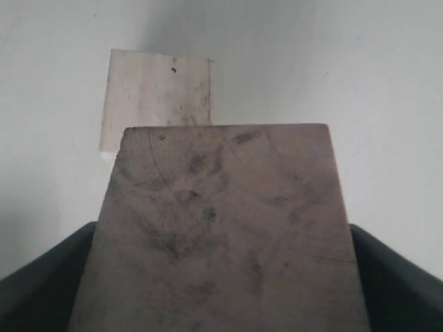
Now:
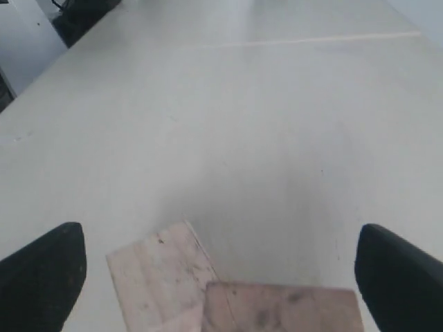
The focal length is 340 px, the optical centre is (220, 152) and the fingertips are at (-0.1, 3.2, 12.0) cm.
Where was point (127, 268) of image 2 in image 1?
[127, 78]
